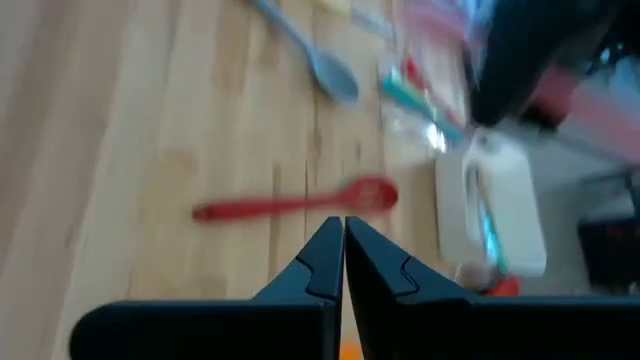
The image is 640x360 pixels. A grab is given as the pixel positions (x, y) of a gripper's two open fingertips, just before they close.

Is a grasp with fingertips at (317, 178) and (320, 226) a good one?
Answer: Yes

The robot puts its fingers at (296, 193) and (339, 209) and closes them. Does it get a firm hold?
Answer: No

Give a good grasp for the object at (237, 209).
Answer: [[306, 190], [309, 218]]

